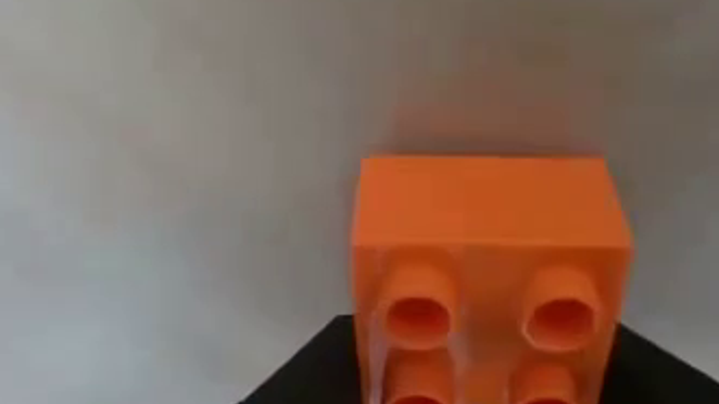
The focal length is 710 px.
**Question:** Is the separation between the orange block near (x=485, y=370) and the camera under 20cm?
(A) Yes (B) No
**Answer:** A

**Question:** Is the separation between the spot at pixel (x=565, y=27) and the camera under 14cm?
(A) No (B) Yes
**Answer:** B

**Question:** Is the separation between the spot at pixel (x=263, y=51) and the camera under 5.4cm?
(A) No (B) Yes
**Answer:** A

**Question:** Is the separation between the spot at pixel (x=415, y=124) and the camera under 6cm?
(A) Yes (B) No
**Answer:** B

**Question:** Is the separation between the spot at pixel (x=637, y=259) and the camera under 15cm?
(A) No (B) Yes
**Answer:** B

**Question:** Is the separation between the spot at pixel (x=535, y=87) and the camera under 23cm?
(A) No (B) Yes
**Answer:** B

